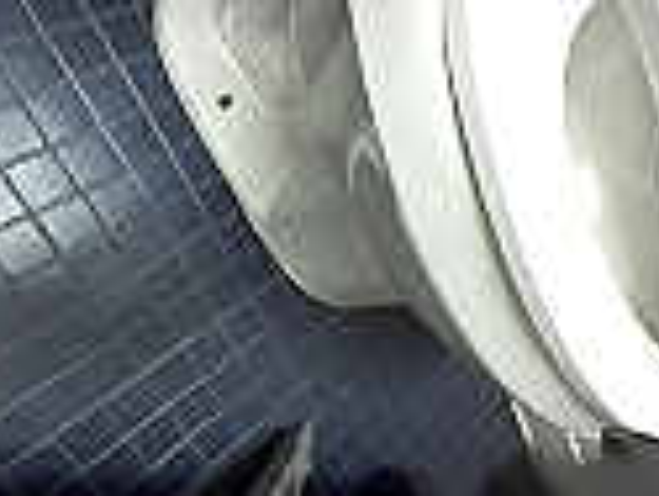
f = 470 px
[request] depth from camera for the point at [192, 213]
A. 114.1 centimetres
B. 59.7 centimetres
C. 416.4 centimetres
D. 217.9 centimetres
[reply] B
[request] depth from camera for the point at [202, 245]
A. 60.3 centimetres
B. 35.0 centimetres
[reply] A
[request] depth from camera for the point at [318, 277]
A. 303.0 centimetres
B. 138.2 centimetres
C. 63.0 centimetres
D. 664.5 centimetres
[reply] C
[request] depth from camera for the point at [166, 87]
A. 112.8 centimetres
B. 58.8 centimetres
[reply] B
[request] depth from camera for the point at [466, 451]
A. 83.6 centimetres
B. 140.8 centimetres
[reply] A
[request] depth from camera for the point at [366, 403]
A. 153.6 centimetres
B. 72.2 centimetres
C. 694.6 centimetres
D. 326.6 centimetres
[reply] B
